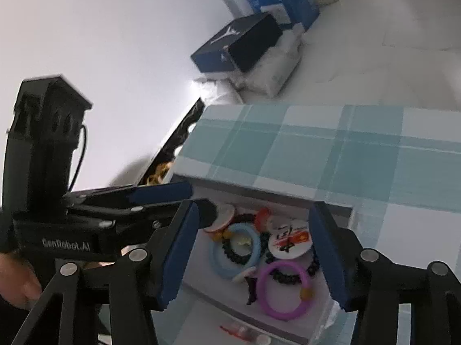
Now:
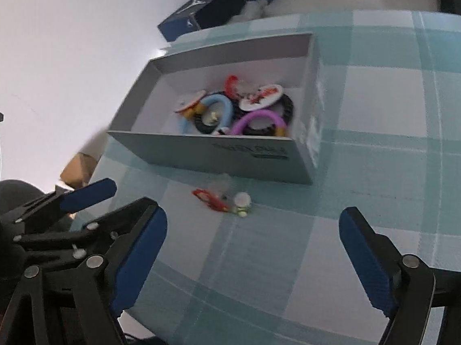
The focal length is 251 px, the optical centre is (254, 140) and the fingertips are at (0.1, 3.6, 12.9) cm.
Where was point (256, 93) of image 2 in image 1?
[287, 231]
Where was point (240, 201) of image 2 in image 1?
[261, 340]
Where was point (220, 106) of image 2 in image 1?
[249, 236]
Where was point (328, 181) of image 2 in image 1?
[342, 336]
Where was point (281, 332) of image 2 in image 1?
out of view
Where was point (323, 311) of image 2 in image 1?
out of view
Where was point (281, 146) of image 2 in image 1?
[298, 342]
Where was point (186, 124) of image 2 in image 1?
[214, 248]
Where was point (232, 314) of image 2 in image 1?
out of view
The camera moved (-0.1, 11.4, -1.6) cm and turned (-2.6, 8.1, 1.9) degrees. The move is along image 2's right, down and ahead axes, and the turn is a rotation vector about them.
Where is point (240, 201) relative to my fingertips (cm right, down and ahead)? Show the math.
Same point in image 1: (261, 340)
Lens distortion: too large to triangulate
Estimated depth ≈ 18.1 cm
Right of the camera = (x − centre x) × depth ÷ focal length = (240 − 254) × 18.1 ÷ 251 = -1.0 cm
Down from the camera = (y − centre y) × depth ÷ focal length = (201 − 140) × 18.1 ÷ 251 = 4.4 cm
Offset = (right, down, depth) − fingertips = (-1.0, 4.4, 18.1) − (0.1, 3.6, 12.9) = (-1.1, 0.8, 5.2) cm
If I closed now, would that point be between the fingertips? no
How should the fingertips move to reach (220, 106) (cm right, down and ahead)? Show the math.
Same point in image 1: (249, 236)
Lens distortion: small
With the camera's turn undone = (249, 236) rotated by (2.6, -8.1, -1.9) degrees = (217, 225)
Shift in y = 225 − 106 = 119 px
Pixels from centre = 225 − 140 = 85 px
Depth = (focal length × move down − pixels from centre × move ahead) ÷ shift = (251 × 11.4 − 85 × (-1.6)) ÷ 119 = (2861.4 − (-136)) ÷ 119 = 2997.4 ÷ 119 = 25.2 cm
Right of the camera = (x − centre x) × depth ÷ focal length = (220 − 254) × 25.2 ÷ 251 = -3.4 cm
Down from the camera = (y − centre y) × depth ÷ focal length = (106 − 140) × 25.2 ÷ 251 = -3.4 cm
Offset = (right, down, depth) − fingertips = (-3.4, -3.4, 25.2) − (0.1, 3.6, 12.9) = (-3.5, -7.0, 12.3) cm
If I closed now, would that point be between the fingertips? no
